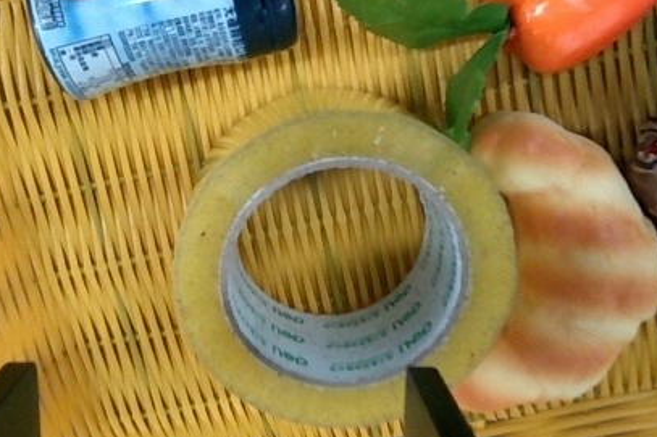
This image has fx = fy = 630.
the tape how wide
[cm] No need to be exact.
I'd say 11 cm.
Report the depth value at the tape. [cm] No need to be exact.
About 22 cm.
